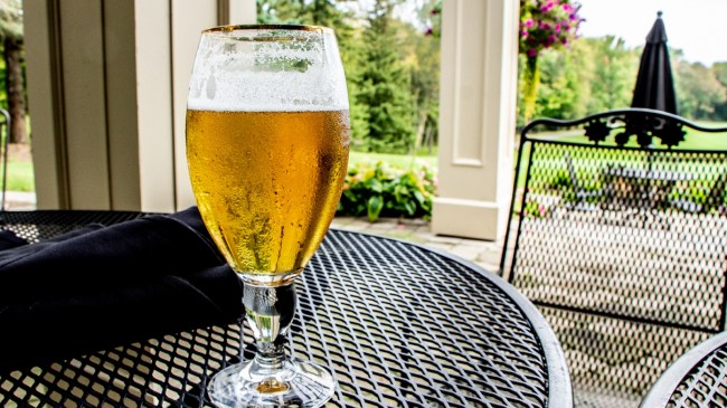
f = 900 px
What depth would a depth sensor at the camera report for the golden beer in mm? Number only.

476

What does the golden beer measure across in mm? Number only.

80

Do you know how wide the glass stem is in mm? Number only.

23

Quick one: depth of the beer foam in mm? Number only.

476

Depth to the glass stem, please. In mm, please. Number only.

485

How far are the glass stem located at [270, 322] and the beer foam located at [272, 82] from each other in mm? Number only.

128

